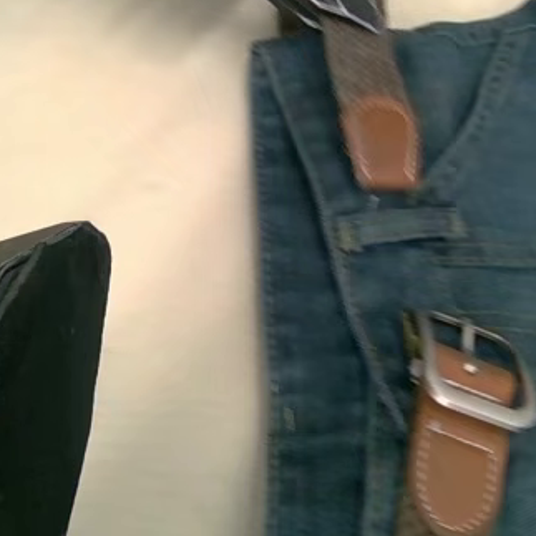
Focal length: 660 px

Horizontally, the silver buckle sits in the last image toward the right.
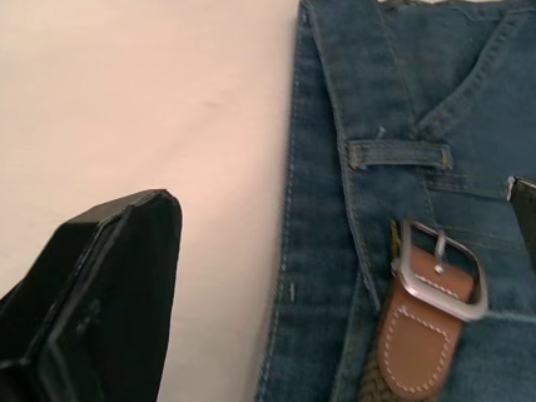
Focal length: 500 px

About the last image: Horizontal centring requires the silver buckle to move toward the left.
